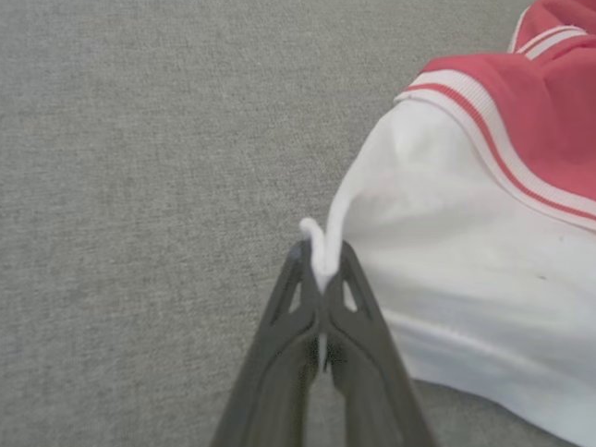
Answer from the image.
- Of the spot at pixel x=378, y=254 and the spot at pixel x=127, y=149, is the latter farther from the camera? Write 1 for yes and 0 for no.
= 1
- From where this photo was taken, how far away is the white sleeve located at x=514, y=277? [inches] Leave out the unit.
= 4.7
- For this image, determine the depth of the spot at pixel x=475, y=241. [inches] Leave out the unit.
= 5.0
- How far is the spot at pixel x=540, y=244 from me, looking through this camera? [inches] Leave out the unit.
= 5.1
